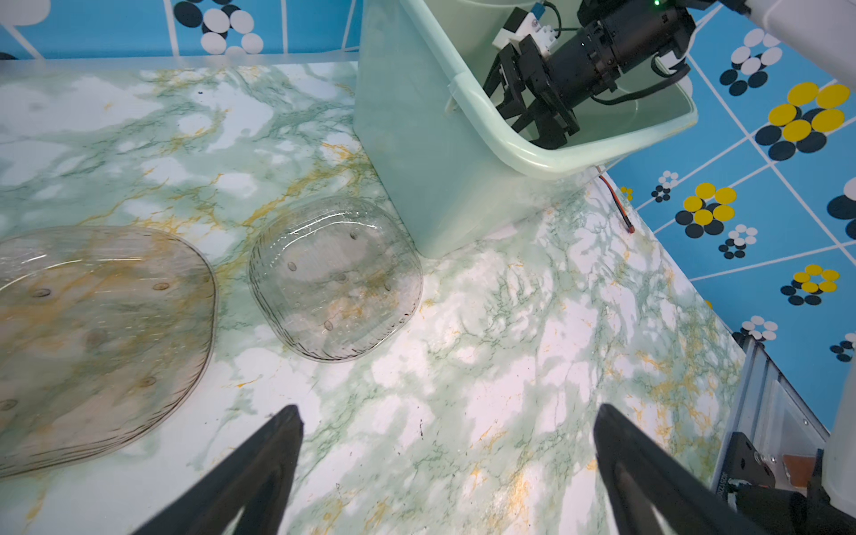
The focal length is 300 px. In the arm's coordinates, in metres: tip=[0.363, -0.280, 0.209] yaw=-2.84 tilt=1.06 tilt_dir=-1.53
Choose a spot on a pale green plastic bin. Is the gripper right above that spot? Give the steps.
Pale green plastic bin: at (465, 177)
Going straight down, the gripper lands at: (346, 435)
Gap right in the image: about 0.041 m
Gap up in the image: about 0.156 m
Image right, in the arm's axes = (cos(yaw), sin(yaw)) = (cos(-2.84), sin(-2.84)) = (-0.955, -0.297)
Image up, in the arm's axes = (-sin(yaw), cos(yaw)) = (0.297, -0.955)
Move = gap right * image right + gap up * image up = 0.041 * (-0.955, -0.297) + 0.156 * (0.297, -0.955) = (0.007, -0.161) m
New position = tip + move = (0.363, -0.280) + (0.007, -0.161) = (0.370, -0.441) m
Length of the move = sqrt(0.007^2 + (-0.161)^2) = 0.161 m
Lined up (within 0.02 m)? 0.161 >= 0.02, so no
